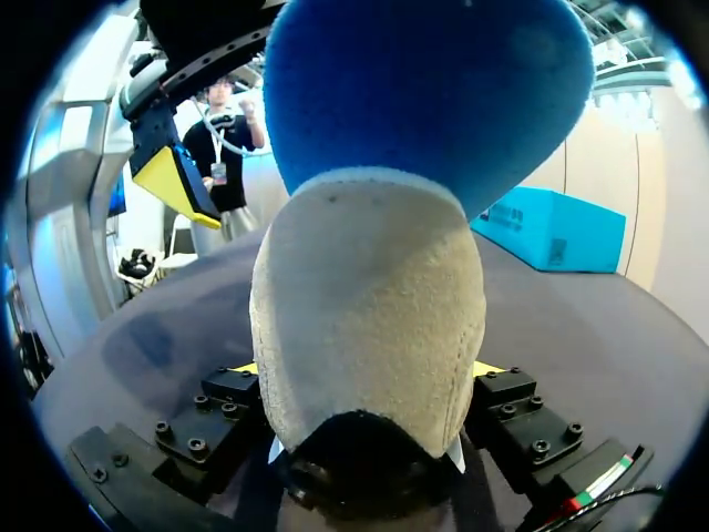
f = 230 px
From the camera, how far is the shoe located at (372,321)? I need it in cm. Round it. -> 5 centimetres
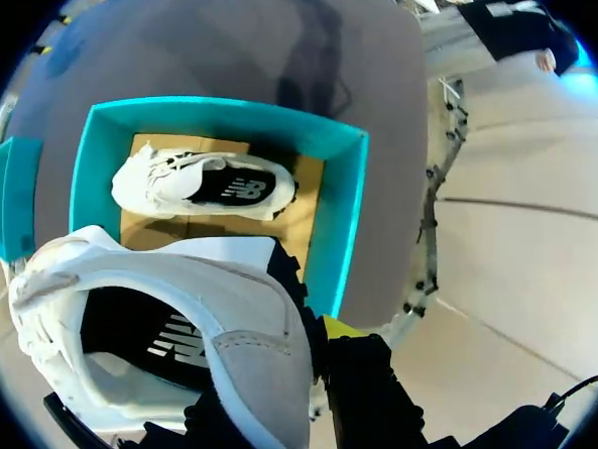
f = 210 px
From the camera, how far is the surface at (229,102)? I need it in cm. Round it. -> 19 centimetres
